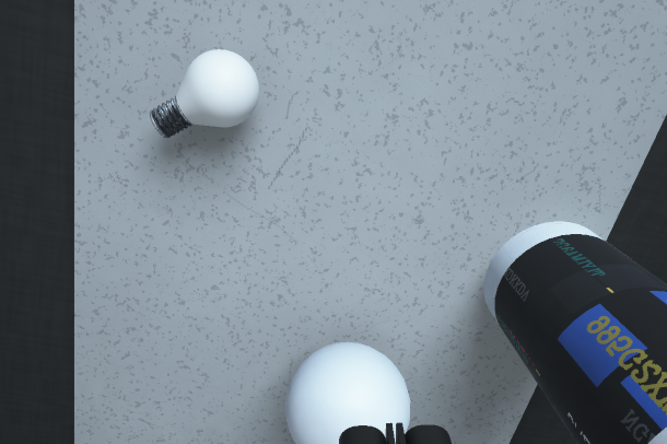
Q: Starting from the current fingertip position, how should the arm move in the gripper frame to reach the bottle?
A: 6.6 centimeters to the right, 1.2 centimeters up and 1.5 centimeters forward to get there.
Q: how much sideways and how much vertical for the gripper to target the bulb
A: You'd go 6.0 centimeters to the left and 8.4 centimeters up.
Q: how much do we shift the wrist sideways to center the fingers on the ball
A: 1.2 centimeters to the left to line up with the ball.
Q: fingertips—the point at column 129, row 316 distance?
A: That's about 15.0 centimeters.
